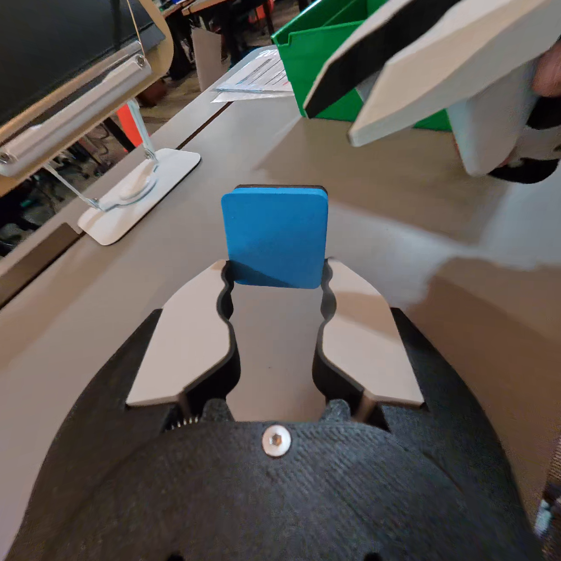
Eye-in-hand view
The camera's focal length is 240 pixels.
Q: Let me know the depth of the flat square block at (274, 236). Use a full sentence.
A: In this image, the depth of the flat square block at (274, 236) is roughly 115 mm.
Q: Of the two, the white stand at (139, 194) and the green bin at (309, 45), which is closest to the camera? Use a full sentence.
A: From the camera's viewpoint, the closer of the white stand at (139, 194) and the green bin at (309, 45) is the green bin.
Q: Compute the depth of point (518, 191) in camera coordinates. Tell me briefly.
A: The depth of point (518, 191) is 197 mm.
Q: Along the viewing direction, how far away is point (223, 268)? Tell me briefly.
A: The image puts point (223, 268) at a depth of 117 mm.
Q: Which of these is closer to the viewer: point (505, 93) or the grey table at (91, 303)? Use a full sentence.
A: Comparing how far point (505, 93) and the grey table at (91, 303) are from the camera, the nearer is point (505, 93).
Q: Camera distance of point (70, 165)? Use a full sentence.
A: By my estimate, point (70, 165) is 2959 mm from the camera.
